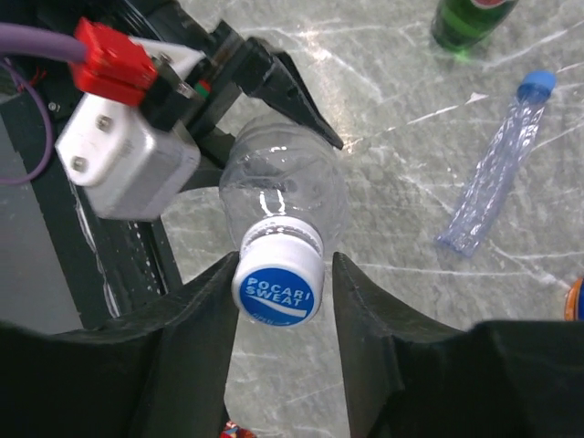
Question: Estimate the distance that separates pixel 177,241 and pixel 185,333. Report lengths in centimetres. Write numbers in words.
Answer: Forty centimetres

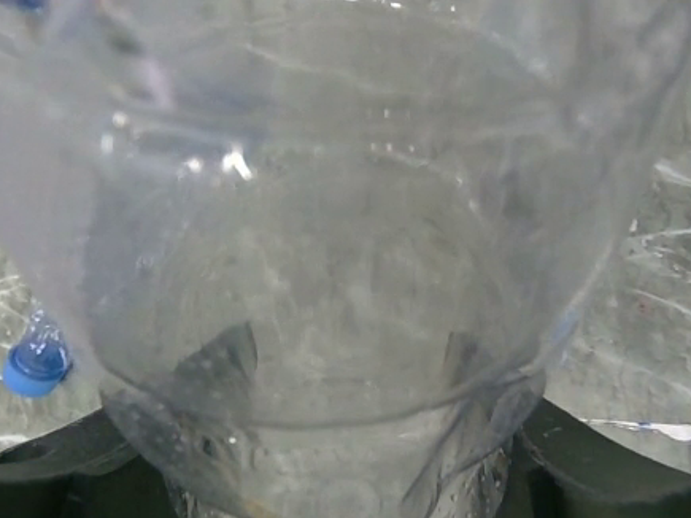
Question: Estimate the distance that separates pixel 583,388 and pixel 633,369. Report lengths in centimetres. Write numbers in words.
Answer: Two centimetres

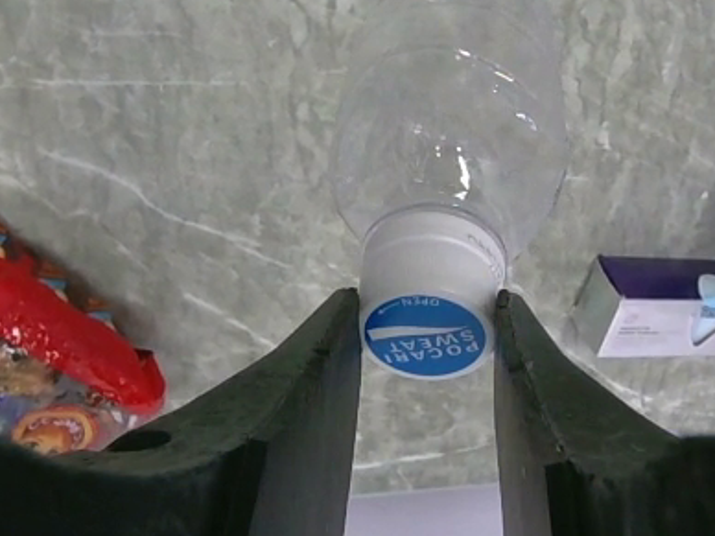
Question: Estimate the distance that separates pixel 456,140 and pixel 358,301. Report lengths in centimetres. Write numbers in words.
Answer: Five centimetres

